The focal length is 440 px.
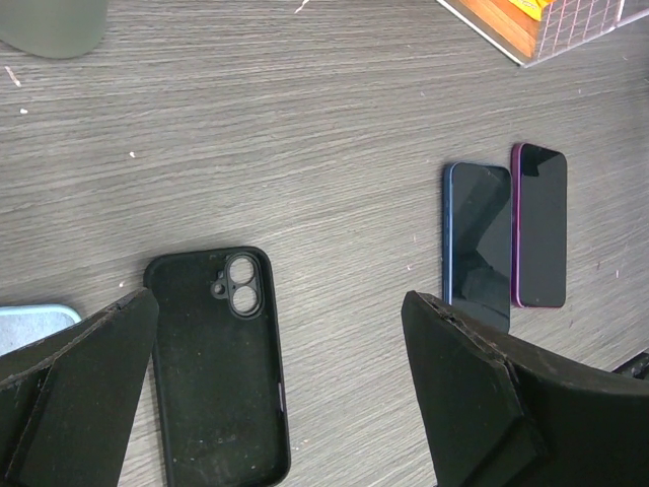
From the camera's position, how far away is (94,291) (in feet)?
0.75

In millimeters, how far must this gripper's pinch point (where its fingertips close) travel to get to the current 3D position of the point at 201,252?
123

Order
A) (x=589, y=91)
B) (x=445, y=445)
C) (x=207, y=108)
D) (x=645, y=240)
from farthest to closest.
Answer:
(x=645, y=240) > (x=589, y=91) > (x=207, y=108) > (x=445, y=445)

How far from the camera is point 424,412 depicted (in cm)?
13.0

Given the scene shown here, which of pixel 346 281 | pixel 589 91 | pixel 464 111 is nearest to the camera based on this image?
pixel 346 281

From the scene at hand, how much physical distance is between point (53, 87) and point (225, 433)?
0.22 m

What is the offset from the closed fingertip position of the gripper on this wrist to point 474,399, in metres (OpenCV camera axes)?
(0.046, 0.015, -0.051)

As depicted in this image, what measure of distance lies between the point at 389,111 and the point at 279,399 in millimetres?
221

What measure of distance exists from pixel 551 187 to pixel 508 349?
0.37 metres

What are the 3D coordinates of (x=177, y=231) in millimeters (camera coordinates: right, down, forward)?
(-86, -7, 252)

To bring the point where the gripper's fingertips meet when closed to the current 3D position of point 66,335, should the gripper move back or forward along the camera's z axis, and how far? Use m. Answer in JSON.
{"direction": "back", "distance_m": 0.051}

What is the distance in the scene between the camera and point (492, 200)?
0.38 metres

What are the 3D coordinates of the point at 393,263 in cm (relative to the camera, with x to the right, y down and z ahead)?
(5.1, 1.5, 33.2)

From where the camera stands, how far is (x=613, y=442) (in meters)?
0.06

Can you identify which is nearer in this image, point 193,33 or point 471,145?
point 193,33

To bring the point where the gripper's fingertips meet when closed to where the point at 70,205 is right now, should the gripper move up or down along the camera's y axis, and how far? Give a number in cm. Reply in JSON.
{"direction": "up", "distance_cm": 3.9}

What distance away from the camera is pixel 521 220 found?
0.39m

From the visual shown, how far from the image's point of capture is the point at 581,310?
0.45 metres

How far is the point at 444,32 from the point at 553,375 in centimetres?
34.9

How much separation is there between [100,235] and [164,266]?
38 mm

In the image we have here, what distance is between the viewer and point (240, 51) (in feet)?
0.90

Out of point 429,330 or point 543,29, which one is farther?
point 543,29

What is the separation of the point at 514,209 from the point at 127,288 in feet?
1.05

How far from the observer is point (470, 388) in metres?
0.10

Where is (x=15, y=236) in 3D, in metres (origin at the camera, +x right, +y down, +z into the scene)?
(-0.157, -0.003, 0.210)

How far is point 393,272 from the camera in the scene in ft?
1.09

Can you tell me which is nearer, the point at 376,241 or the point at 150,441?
the point at 150,441
